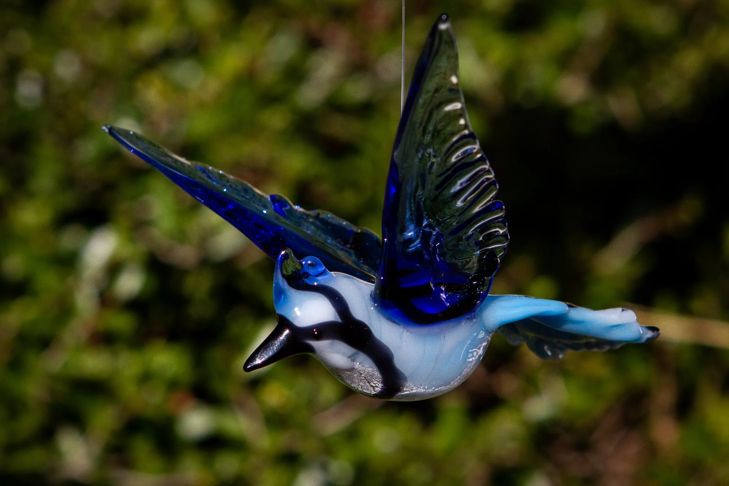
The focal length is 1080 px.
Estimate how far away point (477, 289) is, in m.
0.24
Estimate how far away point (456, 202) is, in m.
0.23
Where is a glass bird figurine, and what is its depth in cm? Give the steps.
Position in the image: (406, 273)
Edge pixels: (104, 128), (651, 338)
Size in pixels = √((651 - 104)² + (338 - 128)²) = 586 px
Real size ≈ 13.0 cm
Depth = focal length × real size / size in pixels = 1080 × 13.0 / 586 = 24.0 cm
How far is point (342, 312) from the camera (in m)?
0.23
